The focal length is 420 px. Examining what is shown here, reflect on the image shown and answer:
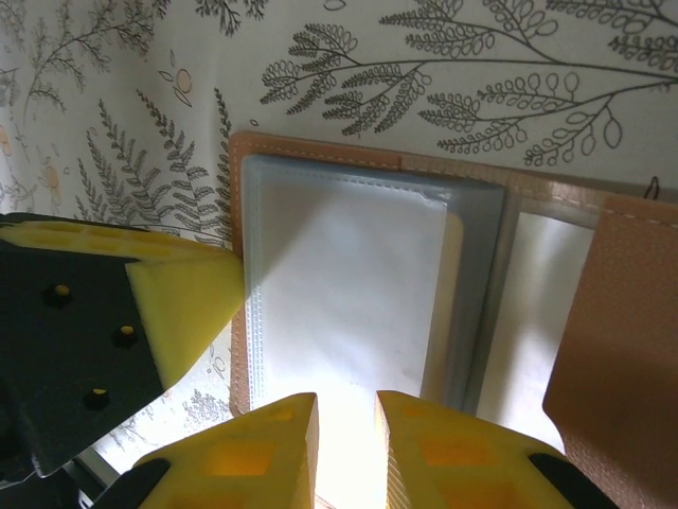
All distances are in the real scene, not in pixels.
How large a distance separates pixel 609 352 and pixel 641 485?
0.078ft

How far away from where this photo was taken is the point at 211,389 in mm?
175

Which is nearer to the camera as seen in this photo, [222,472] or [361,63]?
[222,472]

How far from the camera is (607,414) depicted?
0.074 m

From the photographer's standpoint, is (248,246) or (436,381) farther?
(248,246)

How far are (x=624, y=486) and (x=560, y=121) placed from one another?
67 mm

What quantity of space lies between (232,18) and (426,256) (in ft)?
0.285

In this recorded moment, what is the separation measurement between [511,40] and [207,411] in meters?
0.178

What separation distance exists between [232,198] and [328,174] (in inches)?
2.07

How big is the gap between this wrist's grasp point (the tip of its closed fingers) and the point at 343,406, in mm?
18

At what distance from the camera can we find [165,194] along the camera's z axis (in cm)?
15.6

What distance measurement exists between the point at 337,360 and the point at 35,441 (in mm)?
74

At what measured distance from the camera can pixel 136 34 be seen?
0.141 m

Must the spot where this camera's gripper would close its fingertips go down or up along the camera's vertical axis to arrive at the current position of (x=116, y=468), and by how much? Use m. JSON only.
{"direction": "down", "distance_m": 0.109}

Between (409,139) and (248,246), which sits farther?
(248,246)

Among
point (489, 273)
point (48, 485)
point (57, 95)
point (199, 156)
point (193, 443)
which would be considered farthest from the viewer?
point (48, 485)

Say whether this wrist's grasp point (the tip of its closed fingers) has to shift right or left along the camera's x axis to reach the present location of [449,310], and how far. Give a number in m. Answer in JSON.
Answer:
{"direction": "right", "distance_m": 0.021}

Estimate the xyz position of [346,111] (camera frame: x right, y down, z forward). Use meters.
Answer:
(0.001, -0.035, 0.102)

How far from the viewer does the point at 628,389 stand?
71mm

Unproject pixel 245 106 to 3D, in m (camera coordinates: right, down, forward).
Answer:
(-0.028, -0.043, 0.121)

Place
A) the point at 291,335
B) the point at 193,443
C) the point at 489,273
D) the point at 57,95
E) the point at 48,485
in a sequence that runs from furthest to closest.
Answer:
1. the point at 48,485
2. the point at 57,95
3. the point at 291,335
4. the point at 489,273
5. the point at 193,443

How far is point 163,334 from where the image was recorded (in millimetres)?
104

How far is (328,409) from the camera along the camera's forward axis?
0.115 meters

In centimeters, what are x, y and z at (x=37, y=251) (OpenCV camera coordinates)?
(-6.7, -0.1, 9.0)

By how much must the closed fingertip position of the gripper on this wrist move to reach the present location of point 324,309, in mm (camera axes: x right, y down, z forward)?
(-6, -22, 12)

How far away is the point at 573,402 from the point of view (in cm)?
7.9

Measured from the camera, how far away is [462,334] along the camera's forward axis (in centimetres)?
9.1
